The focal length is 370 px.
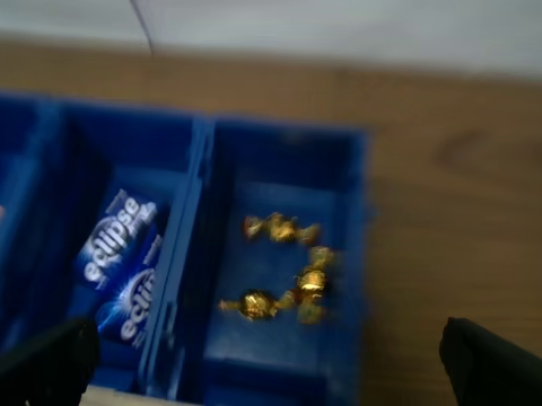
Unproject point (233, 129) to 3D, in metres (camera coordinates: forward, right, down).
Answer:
(0.228, -0.023, -0.045)

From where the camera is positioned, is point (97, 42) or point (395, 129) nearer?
point (395, 129)

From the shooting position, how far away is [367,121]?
32.1cm

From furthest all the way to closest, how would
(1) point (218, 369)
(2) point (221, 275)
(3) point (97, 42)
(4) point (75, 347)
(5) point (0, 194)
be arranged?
1. (3) point (97, 42)
2. (5) point (0, 194)
3. (2) point (221, 275)
4. (1) point (218, 369)
5. (4) point (75, 347)

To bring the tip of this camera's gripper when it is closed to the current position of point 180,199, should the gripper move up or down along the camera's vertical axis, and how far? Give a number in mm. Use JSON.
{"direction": "up", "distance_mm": 34}

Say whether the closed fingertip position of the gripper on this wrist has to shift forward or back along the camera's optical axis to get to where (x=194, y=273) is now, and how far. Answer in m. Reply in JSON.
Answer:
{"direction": "forward", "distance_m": 0.109}

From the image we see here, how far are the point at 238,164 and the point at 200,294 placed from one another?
9.5 centimetres

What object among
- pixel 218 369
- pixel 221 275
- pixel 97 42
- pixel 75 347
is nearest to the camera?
pixel 75 347

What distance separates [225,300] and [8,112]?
193 millimetres

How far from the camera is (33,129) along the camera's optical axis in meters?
0.261

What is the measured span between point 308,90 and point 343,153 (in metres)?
0.120

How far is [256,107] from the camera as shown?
1.078 feet

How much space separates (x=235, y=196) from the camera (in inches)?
11.25

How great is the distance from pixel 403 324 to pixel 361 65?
22.6 cm

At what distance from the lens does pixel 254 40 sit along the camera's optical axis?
32.6 cm

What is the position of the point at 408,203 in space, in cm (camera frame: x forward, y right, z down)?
(29.2, 10.9, 0.0)

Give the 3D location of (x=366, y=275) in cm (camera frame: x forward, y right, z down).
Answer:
(27.0, 7.0, 5.3)

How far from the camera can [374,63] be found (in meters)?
0.333

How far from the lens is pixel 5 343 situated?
0.683 feet

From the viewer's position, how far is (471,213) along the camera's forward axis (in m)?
0.288

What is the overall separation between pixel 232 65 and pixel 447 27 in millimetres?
185

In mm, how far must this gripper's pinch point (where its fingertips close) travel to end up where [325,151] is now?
157

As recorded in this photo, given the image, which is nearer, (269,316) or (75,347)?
(75,347)

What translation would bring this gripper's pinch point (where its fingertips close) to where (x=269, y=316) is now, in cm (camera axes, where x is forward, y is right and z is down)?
(15.5, -0.2, 4.7)

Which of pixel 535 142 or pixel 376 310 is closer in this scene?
pixel 376 310

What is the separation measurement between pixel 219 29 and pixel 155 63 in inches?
2.91

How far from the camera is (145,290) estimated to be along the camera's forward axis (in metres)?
0.232
